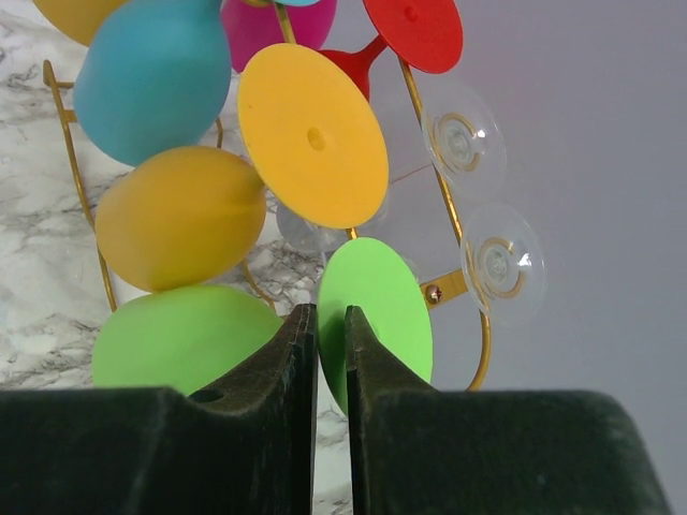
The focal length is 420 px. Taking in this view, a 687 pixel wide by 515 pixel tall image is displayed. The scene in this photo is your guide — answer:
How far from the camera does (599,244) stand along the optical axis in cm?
34.1

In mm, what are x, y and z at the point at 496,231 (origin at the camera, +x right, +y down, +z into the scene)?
(82, -16, 231)

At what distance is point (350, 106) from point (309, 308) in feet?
0.297

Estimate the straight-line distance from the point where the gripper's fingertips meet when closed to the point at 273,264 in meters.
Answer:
0.389

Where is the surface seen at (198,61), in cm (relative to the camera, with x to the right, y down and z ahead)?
(-7.7, -10.3, 21.6)

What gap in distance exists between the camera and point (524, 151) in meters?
0.378

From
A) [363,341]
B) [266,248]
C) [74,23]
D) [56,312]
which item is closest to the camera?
[363,341]

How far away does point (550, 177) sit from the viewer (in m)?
0.364

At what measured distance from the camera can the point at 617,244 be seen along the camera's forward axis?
33.0cm

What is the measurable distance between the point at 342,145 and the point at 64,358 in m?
0.362

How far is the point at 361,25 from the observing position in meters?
0.520

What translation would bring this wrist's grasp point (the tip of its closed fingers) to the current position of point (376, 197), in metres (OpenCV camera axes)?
(0.018, -0.045, 0.024)

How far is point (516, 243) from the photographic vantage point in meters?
0.235

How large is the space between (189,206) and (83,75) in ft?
0.365

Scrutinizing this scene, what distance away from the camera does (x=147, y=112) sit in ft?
0.746

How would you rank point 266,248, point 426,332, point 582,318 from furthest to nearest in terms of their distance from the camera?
point 266,248 > point 582,318 > point 426,332

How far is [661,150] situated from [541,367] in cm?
20.9

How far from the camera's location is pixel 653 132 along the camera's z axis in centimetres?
30.1

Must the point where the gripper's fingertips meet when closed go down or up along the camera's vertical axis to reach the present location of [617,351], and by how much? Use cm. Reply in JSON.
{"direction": "down", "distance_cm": 5.5}

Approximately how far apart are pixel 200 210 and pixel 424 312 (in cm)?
11.6

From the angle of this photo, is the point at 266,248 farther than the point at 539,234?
Yes

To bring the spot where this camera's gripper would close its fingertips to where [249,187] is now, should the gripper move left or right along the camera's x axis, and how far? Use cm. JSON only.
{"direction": "left", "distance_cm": 4.2}

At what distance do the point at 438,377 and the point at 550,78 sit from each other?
13.09 inches

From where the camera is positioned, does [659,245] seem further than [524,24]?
No

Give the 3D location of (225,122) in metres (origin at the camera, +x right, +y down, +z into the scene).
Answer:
(-0.152, -0.173, 0.528)

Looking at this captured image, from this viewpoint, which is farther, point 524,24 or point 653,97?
point 524,24

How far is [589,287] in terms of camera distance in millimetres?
352
